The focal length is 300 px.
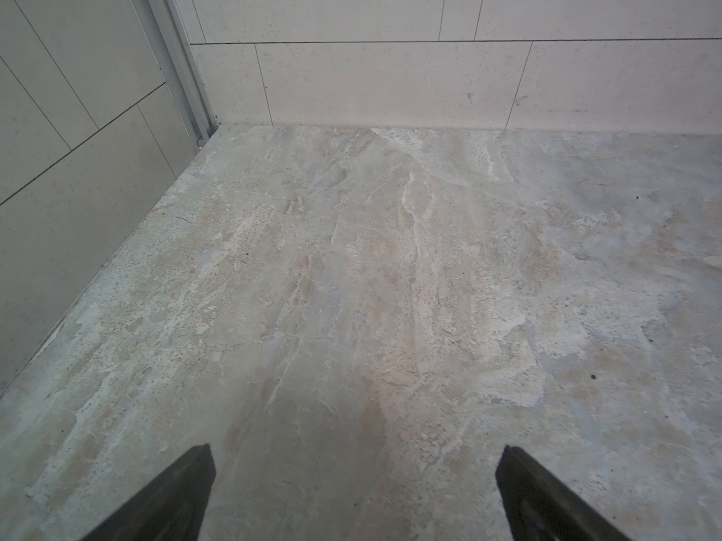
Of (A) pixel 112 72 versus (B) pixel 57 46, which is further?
(A) pixel 112 72

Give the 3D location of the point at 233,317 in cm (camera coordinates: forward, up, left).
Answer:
(20.5, -3.1, 8.8)

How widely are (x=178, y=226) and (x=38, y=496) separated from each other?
0.192 meters

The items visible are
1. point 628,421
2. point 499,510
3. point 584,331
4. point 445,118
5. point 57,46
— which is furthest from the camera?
point 445,118

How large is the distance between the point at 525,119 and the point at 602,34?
90 millimetres

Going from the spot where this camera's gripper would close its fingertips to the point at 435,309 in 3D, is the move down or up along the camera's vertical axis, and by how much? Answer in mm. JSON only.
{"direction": "up", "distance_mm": 31}

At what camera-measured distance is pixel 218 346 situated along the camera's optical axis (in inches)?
7.52

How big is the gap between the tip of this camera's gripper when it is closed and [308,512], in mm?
69

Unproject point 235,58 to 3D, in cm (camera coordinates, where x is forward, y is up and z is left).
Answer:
(37.8, 23.9, 15.4)

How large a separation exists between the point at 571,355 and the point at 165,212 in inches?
13.50

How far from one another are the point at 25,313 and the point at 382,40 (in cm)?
41.2

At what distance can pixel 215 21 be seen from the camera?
0.354m

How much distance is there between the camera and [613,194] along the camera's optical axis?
0.283 m

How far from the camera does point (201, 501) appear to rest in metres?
0.080

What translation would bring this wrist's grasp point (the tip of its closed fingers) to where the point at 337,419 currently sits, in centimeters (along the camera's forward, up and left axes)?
(7.1, -2.0, 1.0)

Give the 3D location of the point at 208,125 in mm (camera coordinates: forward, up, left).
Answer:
(415, 183, 208)

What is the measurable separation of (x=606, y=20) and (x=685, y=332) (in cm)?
30.4

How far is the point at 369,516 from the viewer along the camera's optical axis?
13.4 centimetres

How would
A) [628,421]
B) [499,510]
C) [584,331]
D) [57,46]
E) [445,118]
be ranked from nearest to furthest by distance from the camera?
[499,510], [628,421], [584,331], [57,46], [445,118]

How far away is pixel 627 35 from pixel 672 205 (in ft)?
0.594

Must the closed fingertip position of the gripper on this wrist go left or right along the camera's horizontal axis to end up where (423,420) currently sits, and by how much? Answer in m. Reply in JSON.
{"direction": "right", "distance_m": 0.036}

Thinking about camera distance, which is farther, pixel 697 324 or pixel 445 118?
pixel 445 118

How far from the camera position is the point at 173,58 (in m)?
0.362

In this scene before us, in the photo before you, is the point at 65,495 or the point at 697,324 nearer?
the point at 65,495

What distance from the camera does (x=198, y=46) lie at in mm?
373

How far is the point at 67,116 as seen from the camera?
0.259 metres

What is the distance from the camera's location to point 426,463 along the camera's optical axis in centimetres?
14.7
